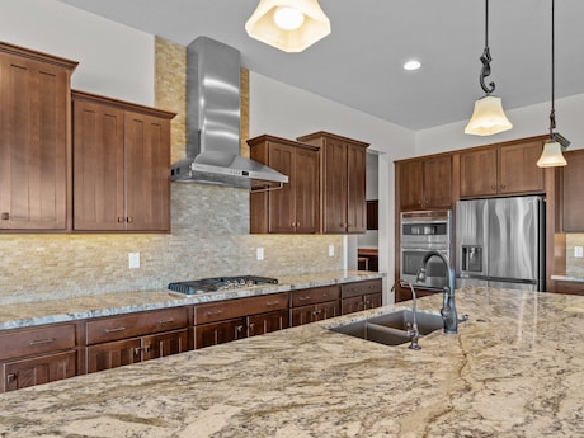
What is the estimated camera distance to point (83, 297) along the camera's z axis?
2731 mm

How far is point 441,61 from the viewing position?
356cm

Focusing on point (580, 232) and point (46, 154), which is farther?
point (580, 232)

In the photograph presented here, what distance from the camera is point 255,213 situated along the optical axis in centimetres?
370

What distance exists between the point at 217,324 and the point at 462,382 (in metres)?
1.97

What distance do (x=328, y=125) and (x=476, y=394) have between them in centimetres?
392

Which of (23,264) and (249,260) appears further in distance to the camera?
(249,260)

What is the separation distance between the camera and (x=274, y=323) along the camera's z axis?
315 centimetres

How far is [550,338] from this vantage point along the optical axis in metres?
1.60

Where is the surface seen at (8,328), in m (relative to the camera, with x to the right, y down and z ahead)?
(-1.43, 0.55, 2.01)

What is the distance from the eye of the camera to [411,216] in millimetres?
5229

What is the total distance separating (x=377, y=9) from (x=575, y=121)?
3.09 m

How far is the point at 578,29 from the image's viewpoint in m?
2.97

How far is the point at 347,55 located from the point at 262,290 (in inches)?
86.1

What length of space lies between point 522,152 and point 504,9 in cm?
204

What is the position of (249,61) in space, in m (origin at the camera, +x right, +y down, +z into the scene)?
(-0.39, -1.46, 3.67)

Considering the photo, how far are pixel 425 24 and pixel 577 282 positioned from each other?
294 cm

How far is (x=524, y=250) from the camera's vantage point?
160 inches

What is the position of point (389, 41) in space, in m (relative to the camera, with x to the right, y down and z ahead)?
(0.81, -1.47, 3.22)

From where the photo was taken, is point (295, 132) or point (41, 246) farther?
point (295, 132)

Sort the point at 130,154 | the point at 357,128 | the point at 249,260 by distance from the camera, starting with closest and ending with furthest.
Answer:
the point at 130,154
the point at 249,260
the point at 357,128

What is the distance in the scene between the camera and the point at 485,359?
1.35 metres

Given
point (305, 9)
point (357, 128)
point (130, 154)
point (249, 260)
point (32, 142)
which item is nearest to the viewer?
point (305, 9)
